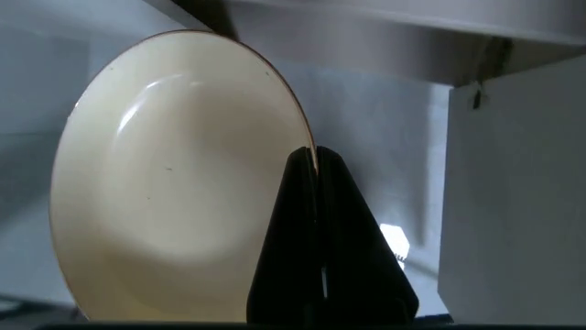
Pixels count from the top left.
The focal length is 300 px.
Find the distance between the spot at [464, 49] and the camera. In m, please.
0.486
Tell which is farther away: the spot at [385, 200] or the spot at [205, 307].
spot at [385, 200]
Where along the depth axis is the spot at [77, 164], counting from the camera in m?
0.155
depth of the spot at [221, 269]
In m, please.
0.156
quick q: the spot at [435, 93] under 0.37m from the cam? (Y/N)
N.
